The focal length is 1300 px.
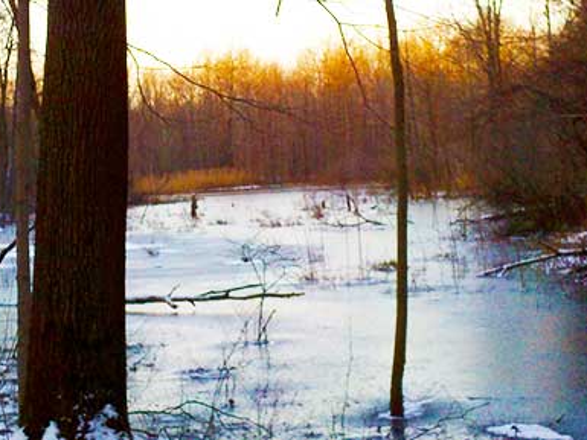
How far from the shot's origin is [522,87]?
22037 mm

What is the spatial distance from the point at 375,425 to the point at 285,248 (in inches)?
607

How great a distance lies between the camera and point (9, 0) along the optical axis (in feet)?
31.5

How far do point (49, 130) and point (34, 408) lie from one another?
135cm

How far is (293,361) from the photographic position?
12.8 m

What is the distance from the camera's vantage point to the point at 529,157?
86.0ft

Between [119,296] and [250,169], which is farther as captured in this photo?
[250,169]

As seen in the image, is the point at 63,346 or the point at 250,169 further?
the point at 250,169

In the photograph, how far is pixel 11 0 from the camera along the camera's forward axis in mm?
9467

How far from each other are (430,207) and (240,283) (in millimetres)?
18084

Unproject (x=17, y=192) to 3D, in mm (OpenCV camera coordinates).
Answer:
(-1869, -186, 8805)

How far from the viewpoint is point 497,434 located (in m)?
9.41

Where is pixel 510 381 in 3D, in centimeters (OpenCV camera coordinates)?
(195, 146, 1178)

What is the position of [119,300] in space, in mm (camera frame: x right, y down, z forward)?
(-856, 398, 6412)

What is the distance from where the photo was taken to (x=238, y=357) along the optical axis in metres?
13.2

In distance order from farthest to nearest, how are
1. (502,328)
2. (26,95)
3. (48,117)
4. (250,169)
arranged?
(250,169), (502,328), (26,95), (48,117)

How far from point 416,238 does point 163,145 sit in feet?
87.1

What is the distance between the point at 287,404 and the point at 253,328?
4.83 meters

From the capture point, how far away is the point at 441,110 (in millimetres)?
24284

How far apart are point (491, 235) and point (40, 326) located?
21.9m

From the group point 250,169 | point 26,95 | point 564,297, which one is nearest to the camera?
point 26,95

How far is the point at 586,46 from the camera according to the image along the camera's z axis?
69.7 ft

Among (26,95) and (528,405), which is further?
(528,405)
